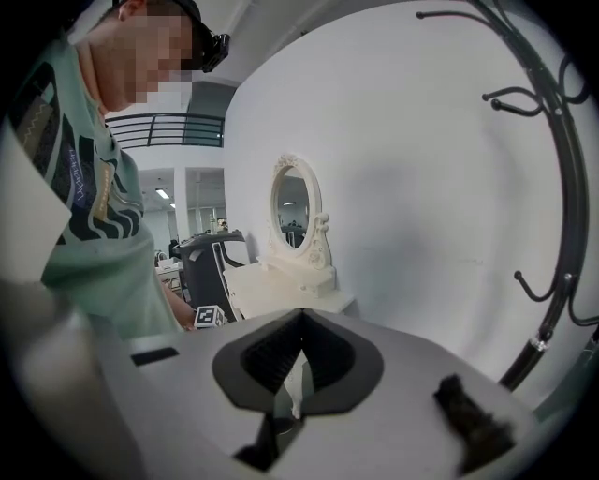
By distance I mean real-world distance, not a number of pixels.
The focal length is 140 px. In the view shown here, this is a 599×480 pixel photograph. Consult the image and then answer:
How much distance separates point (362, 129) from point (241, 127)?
1904mm

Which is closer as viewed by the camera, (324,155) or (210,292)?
(324,155)

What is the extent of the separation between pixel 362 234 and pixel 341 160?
1.238 feet

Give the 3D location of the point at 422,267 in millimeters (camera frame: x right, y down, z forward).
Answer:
(455, 104, 438)

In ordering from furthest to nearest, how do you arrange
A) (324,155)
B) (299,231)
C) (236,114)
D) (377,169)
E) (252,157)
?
(236,114) > (252,157) > (299,231) > (324,155) > (377,169)

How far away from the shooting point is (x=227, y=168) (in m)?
2.22

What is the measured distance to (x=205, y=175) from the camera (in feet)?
8.77

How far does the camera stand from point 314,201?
76.5cm

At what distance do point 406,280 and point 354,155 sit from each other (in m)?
0.59

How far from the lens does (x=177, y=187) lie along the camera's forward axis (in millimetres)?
1988

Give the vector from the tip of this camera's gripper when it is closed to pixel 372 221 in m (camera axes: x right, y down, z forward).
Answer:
(0.309, -0.133, 0.470)

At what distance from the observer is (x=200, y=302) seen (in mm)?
1127

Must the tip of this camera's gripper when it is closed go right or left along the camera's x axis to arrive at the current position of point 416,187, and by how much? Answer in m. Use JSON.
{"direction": "right", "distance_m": 0.424}

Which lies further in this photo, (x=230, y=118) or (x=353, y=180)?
(x=230, y=118)

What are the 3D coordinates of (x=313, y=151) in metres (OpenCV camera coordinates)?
(0.064, -0.524, 0.757)

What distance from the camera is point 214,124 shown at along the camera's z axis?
2323 mm

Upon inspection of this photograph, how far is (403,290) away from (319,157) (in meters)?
0.78

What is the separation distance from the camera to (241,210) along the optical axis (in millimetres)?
1832

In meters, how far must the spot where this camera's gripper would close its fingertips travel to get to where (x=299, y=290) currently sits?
0.71

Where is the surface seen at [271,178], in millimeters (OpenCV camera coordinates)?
(-237, -481, 1044)

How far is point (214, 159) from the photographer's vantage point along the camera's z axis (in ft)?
7.82

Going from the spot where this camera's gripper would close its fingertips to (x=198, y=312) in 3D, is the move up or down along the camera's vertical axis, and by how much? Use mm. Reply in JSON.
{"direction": "down", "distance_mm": 163}

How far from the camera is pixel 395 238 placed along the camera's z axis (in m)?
0.51

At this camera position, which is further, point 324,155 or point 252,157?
point 252,157

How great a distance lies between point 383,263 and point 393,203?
25.5 centimetres

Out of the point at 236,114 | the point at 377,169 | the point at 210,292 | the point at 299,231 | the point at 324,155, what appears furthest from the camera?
the point at 236,114

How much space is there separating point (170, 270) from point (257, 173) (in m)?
2.69
